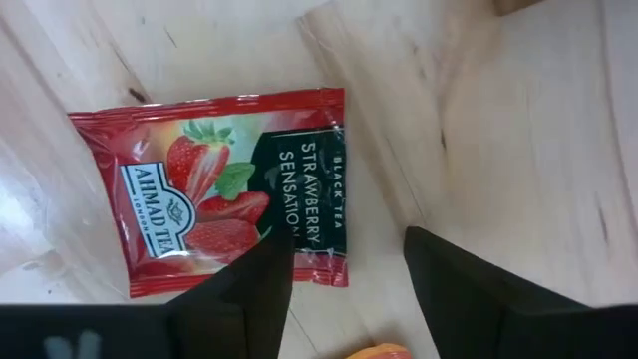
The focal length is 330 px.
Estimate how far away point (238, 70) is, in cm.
8.6
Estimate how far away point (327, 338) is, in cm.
11.3
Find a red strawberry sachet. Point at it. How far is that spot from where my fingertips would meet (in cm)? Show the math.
Where the fingertips would meet: at (351, 236), depth ≈ 10.9 cm
Red strawberry sachet: at (222, 168), depth ≈ 9.1 cm
Forward = object depth − fingertip depth = 9.1 − 10.9 = -1.8 cm
Right of the fingertips ≈ -3.8 cm
Down from the fingertips ≈ -2.2 cm
Total distance = √(forward² + right² + down²) = √((-1.8)² + (-3.8)² + (-2.2)²) = 4.7 cm
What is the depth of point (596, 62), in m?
0.08
